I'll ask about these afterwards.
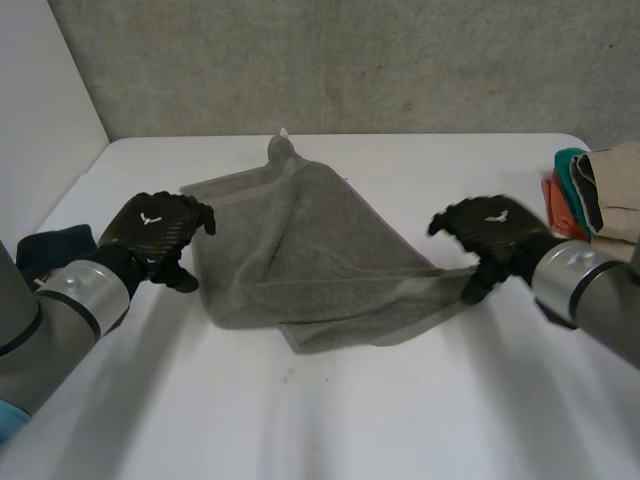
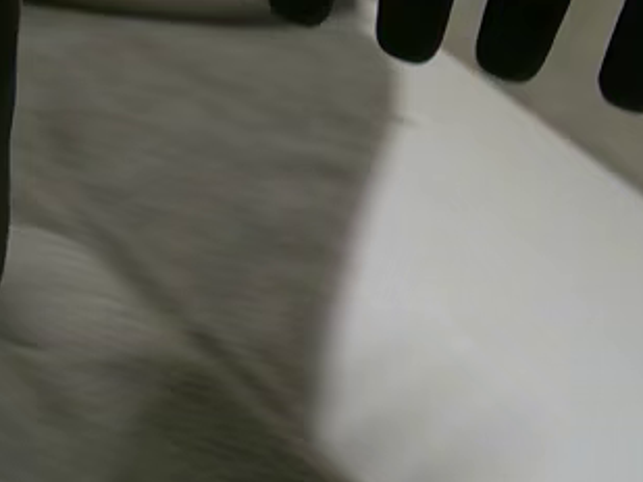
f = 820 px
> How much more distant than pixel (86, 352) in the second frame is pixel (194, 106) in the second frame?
about 14.5 centimetres
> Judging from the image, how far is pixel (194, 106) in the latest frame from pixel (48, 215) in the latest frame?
about 12.1 centimetres
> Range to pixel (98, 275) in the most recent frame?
about 30.1 centimetres
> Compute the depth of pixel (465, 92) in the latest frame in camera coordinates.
about 59.9 centimetres
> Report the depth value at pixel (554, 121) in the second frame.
about 69.4 centimetres
